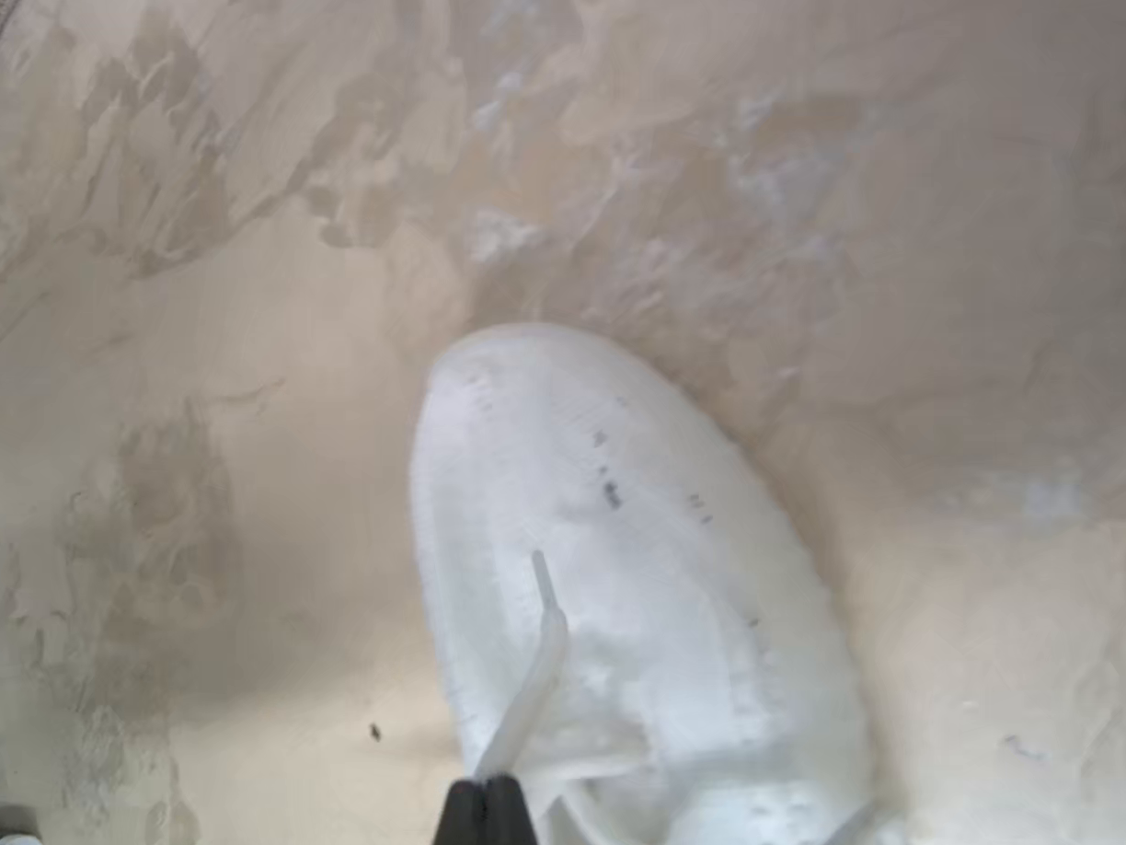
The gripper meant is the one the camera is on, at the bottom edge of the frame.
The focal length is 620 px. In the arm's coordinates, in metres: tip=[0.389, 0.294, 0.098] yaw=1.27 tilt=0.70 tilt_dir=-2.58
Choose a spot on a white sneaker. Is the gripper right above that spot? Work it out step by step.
White sneaker: pixel (679, 720)
Going straight down, the gripper lands at: (589, 716)
Offset right in the image ≈ 0.017 m
Offset up in the image ≈ 0.002 m
Image right, in the arm's axes = (cos(yaw), sin(yaw)) = (cos(1.27), sin(1.27)) = (0.296, 0.955)
Image up, in the arm's axes = (-sin(yaw), cos(yaw)) = (-0.955, 0.296)
Move = offset right · image right + offset up · image up = 0.017 · (0.296, 0.955) + 0.002 · (-0.955, 0.296) = (0.003, 0.017) m
Goal = tip + move = (0.389, 0.294) + (0.003, 0.017) = (0.392, 0.311) m
Length of the move = √(0.003² + 0.017²) = 0.017 m
Lined up (within 0.02 m)? 0.017 < 0.02, so yes
